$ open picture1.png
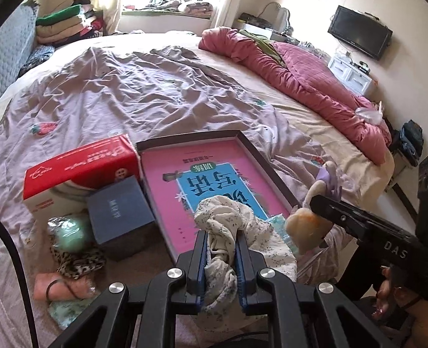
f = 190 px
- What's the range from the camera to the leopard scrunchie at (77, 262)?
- Depth: 16.2 cm.
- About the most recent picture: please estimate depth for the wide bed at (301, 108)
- 71.6 cm, roughly.
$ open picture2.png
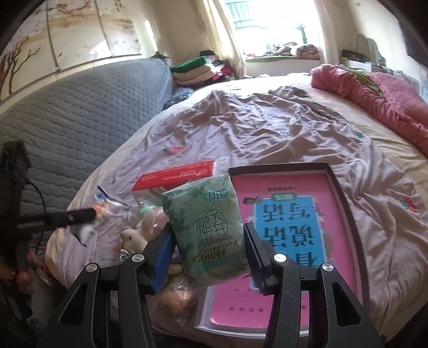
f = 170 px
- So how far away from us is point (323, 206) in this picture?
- 24.8 cm.
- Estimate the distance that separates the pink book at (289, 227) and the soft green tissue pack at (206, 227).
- Around 19.6 cm, point to point.
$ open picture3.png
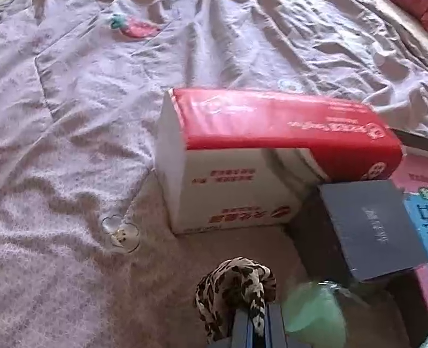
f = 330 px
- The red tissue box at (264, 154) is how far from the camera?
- It's roughly 19.5 cm from the lens.
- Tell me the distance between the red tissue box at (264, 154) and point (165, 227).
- 8.8 cm or so.
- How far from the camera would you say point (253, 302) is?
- It's roughly 10.4 cm from the lens.
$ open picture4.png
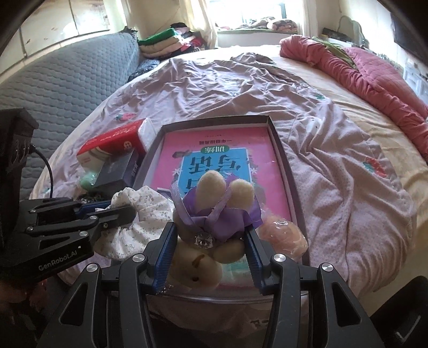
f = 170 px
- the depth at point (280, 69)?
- Around 51.2 cm.
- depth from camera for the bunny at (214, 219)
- Roughly 10.2 cm.
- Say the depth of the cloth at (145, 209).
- 15.8 cm, roughly.
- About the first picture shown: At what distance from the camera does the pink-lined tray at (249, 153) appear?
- Approximately 39.5 cm.
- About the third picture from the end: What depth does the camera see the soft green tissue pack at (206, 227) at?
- Somewhere near 10.3 cm.
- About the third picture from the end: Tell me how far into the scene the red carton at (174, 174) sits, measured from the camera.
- It's roughly 31.3 cm from the lens.
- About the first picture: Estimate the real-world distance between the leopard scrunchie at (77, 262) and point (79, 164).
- My estimate is 12.2 cm.
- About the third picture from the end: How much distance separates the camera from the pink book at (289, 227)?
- It's about 24.2 cm away.
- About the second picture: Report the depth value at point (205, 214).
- Point (205, 214) sits about 10.5 cm away.
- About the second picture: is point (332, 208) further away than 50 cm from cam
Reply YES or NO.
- NO
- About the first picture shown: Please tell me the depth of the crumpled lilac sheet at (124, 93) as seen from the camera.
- Roughly 47.2 cm from the viewpoint.
